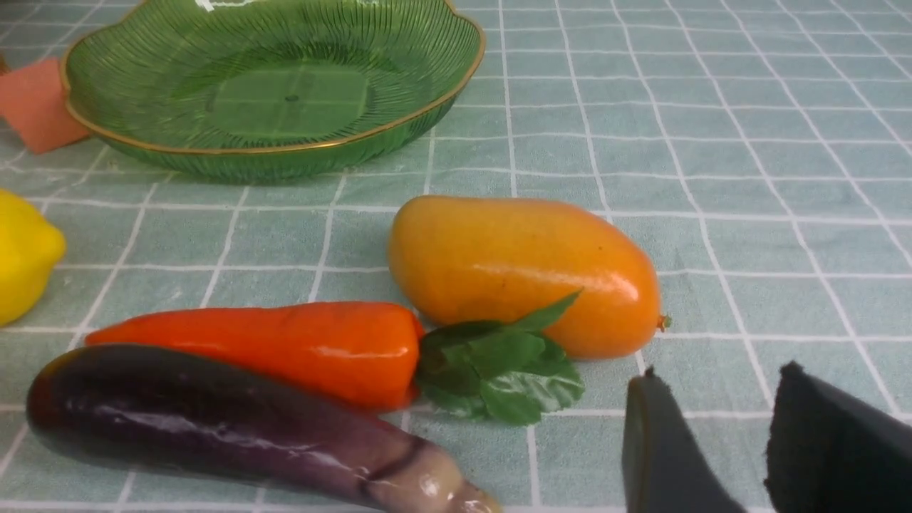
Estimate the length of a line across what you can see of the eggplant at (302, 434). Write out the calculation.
Actual size ≈ 14.4 cm
Opposite edges: (29, 390), (453, 459)
Size in pixels = √((453 − 29)² + (459 − 390)²) = 430 px
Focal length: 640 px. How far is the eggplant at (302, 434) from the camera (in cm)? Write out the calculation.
Depth = focal length × actual size / size in pixels = 640 × 14.4 / 430 = 21.4 cm
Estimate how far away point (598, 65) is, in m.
0.478
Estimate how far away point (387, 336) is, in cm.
23.6
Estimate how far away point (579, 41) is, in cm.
50.8
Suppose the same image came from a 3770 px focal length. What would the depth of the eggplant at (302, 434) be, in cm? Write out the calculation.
Depth = focal length × actual size / size in pixels = 3770 × 14.4 / 430 = 126.3 cm
